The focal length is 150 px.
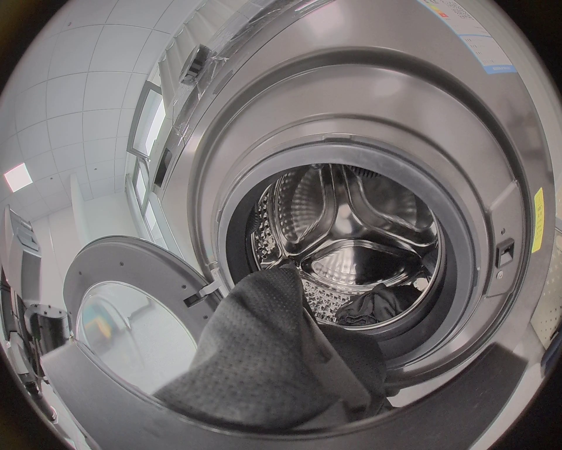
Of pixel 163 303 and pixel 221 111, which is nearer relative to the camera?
pixel 221 111

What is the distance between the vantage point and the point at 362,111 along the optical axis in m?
0.085

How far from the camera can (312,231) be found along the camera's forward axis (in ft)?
1.513

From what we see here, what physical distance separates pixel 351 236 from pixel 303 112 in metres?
0.362

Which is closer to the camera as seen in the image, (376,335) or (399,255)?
(376,335)

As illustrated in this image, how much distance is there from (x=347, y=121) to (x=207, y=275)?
31.7cm

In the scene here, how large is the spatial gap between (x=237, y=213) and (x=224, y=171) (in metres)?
0.054

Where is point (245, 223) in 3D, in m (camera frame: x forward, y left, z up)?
(0.228, 0.055, 0.001)

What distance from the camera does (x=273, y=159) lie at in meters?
0.128

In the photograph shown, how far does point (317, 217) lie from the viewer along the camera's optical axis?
435 mm

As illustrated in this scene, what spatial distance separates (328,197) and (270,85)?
1.069ft

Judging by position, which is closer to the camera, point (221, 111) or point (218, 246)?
point (221, 111)

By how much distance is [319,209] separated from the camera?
1.391ft

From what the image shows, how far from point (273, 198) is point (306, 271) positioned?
0.279 m

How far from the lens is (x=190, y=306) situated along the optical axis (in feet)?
0.724

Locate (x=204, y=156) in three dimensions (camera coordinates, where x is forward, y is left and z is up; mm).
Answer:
(173, 99, 87)

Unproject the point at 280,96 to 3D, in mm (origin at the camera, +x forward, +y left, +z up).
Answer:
(106, 1, 110)

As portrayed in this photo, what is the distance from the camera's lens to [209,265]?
0.878 ft

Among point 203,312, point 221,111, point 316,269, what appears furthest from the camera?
point 316,269

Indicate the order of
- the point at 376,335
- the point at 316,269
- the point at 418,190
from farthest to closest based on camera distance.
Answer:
the point at 316,269 → the point at 376,335 → the point at 418,190

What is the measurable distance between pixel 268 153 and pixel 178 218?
23.5 centimetres

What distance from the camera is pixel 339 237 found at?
0.419m

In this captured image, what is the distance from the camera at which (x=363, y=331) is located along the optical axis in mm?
217
